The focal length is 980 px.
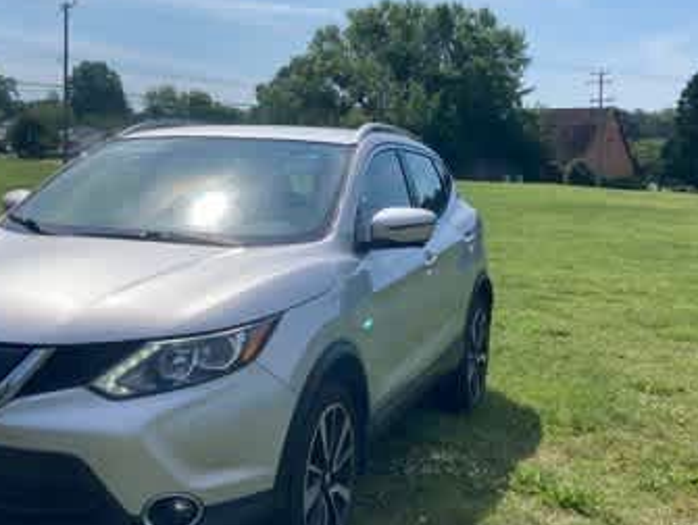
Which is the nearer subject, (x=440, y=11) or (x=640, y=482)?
(x=640, y=482)

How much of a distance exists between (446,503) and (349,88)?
71.4m

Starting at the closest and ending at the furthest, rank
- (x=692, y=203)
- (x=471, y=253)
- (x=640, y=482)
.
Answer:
(x=640, y=482)
(x=471, y=253)
(x=692, y=203)

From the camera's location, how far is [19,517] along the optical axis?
3.13 meters

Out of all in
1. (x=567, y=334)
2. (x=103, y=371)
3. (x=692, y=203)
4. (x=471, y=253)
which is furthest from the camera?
(x=692, y=203)

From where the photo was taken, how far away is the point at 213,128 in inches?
203

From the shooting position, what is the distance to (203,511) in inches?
126

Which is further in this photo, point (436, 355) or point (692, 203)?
point (692, 203)

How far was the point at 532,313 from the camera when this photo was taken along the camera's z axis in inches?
401

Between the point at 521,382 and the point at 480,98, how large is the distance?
68.4 m

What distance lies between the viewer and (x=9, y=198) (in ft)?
16.4

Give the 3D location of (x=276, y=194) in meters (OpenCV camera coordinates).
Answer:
(-0.33, -0.31, 4.44)

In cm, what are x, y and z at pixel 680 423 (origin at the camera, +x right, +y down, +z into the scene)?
(207, 101, 632)

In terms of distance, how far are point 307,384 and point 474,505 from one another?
1.54 metres

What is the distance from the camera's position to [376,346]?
4.34 m

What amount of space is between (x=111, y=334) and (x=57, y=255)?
31.0 inches

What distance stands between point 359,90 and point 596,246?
57.8 metres

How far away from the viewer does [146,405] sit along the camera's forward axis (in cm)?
307

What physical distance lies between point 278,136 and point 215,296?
1.77 m

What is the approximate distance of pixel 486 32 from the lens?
7525 centimetres

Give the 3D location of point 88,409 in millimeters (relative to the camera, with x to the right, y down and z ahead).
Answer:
(-817, 461, 3028)

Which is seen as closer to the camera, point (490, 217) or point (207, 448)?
point (207, 448)

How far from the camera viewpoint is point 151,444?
3048mm
